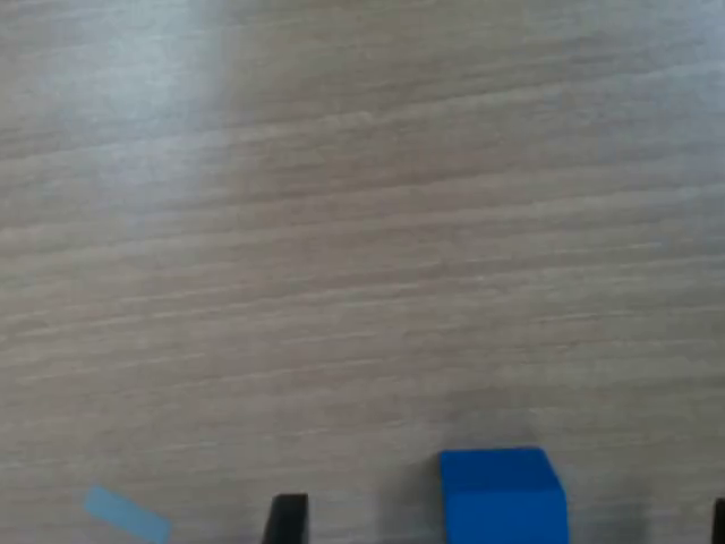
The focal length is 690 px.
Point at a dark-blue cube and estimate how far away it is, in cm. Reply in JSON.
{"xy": [504, 498], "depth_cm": 14.7}
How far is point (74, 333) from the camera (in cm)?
17.6
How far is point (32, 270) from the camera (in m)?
0.175
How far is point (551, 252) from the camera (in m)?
0.166
